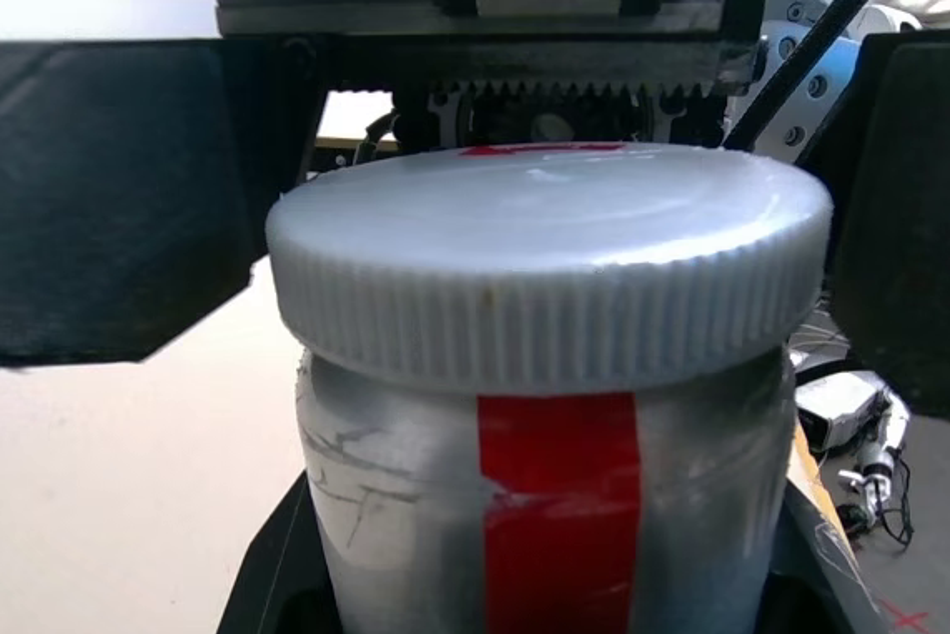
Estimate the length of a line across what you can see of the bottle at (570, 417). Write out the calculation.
True size ≈ 5.5 cm
Endpoints: (298, 417), (794, 417)
Size in the image = 794 - 298 = 496 px
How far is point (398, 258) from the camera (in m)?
0.056
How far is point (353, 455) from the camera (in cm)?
6.8
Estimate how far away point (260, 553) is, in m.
0.088
